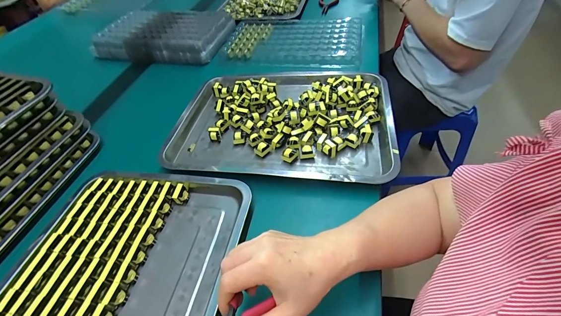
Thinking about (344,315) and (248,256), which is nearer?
(248,256)

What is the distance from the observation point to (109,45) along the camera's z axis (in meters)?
0.74

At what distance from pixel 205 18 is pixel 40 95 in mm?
469

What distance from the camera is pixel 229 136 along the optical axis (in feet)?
1.70

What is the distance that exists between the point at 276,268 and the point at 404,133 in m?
0.88

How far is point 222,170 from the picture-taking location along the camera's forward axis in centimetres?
43.2

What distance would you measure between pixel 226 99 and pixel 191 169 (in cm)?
20.1

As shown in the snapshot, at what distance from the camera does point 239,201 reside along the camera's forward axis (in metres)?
0.41

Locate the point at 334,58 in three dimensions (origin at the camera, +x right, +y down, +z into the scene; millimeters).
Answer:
(123, -225, 631)

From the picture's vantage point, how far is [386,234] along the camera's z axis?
29.4 centimetres

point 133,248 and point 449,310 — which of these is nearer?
point 449,310

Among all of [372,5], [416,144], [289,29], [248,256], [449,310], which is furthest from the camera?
[416,144]

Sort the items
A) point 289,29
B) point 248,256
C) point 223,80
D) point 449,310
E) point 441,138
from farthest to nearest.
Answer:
point 441,138 > point 289,29 > point 223,80 > point 449,310 > point 248,256

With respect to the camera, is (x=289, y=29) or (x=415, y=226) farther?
(x=289, y=29)

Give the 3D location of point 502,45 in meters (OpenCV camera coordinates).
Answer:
(0.549, -0.278, 0.689)

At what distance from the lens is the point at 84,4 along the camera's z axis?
1.03 meters

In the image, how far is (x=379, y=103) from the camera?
20.62 inches

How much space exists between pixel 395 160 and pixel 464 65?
465 mm

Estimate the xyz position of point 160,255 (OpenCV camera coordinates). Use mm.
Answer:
(-165, 134, 382)

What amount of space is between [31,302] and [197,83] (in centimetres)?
57.7

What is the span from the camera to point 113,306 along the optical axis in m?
0.33

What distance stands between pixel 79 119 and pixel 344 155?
483 millimetres

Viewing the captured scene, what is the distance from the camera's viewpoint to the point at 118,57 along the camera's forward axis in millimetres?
754
